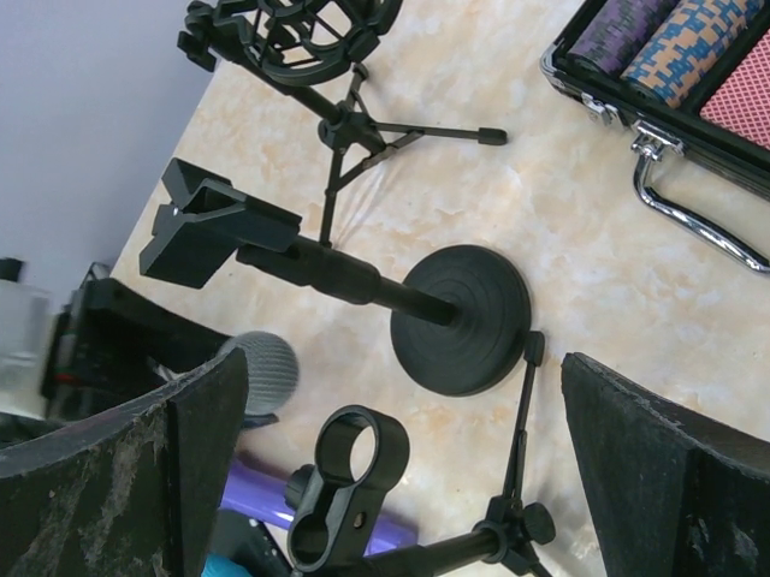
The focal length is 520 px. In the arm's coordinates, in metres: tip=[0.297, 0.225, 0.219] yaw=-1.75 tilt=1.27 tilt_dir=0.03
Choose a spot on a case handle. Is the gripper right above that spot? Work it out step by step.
Case handle: at (652, 141)
Where the gripper would land: (598, 422)
Error right in the picture: about 0.059 m
Error up in the picture: about 0.151 m
Picture right, in the arm's axes = (cos(yaw), sin(yaw)) = (cos(-1.75), sin(-1.75)) = (-0.178, -0.984)
Picture up, in the arm's axes = (-sin(yaw), cos(yaw)) = (0.984, -0.178)
Move = error right * picture right + error up * picture up = 0.059 * (-0.178, -0.984) + 0.151 * (0.984, -0.178) = (0.138, -0.085) m
Goal = tip + move = (0.297, 0.225) + (0.138, -0.085) = (0.435, 0.140) m
Length of the move = sqrt(0.138^2 + (-0.085)^2) = 0.162 m
Lined up (within 0.02 m)? 0.162 >= 0.02, so no
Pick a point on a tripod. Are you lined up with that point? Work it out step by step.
Tripod: at (220, 30)
Where the gripper would land: (598, 422)
Error right in the picture: about -0.140 m
Error up in the picture: about 0.213 m
Picture right, in the arm's axes = (cos(yaw), sin(yaw)) = (cos(-1.75), sin(-1.75)) = (-0.178, -0.984)
Picture up, in the arm's axes = (-sin(yaw), cos(yaw)) = (0.984, -0.178)
Move = error right * picture right + error up * picture up = -0.140 * (-0.178, -0.984) + 0.213 * (0.984, -0.178) = (0.235, 0.100) m
Goal = tip + move = (0.297, 0.225) + (0.235, 0.100) = (0.532, 0.325) m
Length of the move = sqrt(0.235^2 + 0.100^2) = 0.255 m
Lined up (within 0.02 m)? 0.255 >= 0.02, so no
